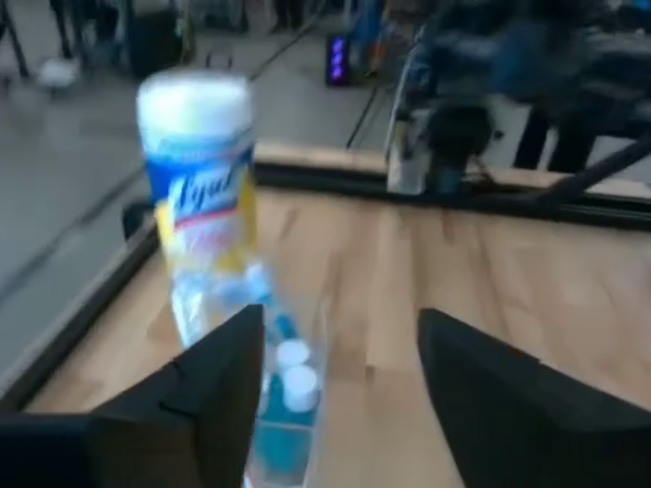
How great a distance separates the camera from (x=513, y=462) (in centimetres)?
6.9

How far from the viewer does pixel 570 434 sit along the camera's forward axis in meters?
0.06

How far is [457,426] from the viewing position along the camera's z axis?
0.09 metres

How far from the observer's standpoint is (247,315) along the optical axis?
0.331 feet

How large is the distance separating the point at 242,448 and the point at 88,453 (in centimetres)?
5.4

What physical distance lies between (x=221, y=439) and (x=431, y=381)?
0.161 ft

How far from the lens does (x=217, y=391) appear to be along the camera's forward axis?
0.07m

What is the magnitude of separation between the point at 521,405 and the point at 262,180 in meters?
0.65

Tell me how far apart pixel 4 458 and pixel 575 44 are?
0.42m

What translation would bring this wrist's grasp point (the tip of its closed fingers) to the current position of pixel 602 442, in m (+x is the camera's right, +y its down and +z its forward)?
(0.028, 0.003, -0.058)

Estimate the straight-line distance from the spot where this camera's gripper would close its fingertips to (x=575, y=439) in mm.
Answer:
61

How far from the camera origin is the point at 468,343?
86mm

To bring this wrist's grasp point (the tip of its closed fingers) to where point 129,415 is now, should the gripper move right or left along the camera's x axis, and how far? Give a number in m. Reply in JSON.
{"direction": "left", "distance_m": 0.030}

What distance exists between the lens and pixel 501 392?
71mm

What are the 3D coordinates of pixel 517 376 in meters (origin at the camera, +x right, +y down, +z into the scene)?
(0.031, 0.021, 0.072)

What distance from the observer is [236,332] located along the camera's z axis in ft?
0.29

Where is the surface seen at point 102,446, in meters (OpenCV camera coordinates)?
(-0.019, 0.017, 0.035)

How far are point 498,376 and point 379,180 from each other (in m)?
0.64

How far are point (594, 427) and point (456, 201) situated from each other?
626 mm

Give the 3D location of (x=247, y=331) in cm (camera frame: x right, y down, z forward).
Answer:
(-1.6, 1.8, 8.9)

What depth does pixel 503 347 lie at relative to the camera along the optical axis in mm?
84
